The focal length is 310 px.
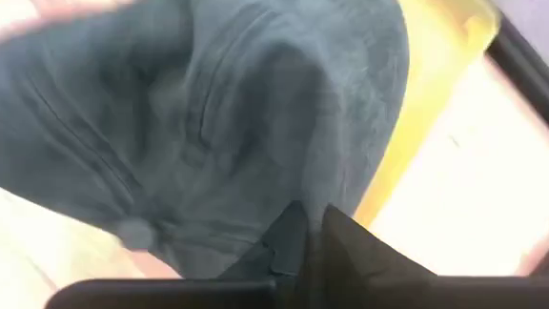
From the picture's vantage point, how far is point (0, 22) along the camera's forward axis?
0.231m

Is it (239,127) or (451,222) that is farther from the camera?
(451,222)

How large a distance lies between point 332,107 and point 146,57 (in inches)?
4.20

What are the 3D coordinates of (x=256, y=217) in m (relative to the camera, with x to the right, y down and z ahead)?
(-0.008, 0.031, 0.149)

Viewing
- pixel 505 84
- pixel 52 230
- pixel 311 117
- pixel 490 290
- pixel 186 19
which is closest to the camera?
pixel 490 290

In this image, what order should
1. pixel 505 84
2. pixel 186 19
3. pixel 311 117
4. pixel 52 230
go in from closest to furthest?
pixel 311 117
pixel 186 19
pixel 52 230
pixel 505 84

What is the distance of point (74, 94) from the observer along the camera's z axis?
17.1cm

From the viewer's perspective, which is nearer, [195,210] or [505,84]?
[195,210]

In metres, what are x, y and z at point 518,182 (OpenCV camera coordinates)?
(0.219, 0.025, 0.266)

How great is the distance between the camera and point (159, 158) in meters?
0.172

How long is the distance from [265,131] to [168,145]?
59 mm

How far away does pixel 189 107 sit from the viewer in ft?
0.547

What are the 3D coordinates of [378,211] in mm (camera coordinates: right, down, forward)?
(85, 46, 245)

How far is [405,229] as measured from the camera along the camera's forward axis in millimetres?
246

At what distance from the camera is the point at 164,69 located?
0.172 m

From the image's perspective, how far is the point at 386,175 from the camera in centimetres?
24.9

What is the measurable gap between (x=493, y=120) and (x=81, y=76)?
12.39 inches

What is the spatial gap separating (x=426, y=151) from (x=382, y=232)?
3.07 inches

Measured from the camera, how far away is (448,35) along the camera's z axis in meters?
0.259

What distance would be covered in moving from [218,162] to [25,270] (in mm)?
174

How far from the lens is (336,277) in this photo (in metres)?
0.078

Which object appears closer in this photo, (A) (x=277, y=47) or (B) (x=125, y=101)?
(A) (x=277, y=47)

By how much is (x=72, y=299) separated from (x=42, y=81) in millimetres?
175
